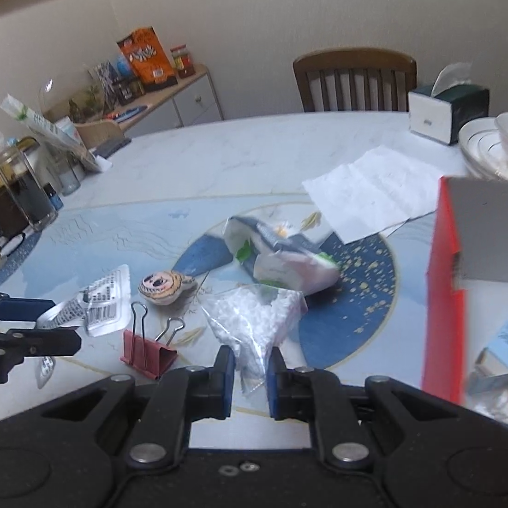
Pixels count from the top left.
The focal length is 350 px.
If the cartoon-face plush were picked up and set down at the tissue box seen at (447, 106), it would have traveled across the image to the right.
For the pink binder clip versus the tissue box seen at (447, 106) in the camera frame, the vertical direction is down.
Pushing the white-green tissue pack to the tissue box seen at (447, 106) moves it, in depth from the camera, farther
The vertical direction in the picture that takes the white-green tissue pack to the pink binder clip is down.
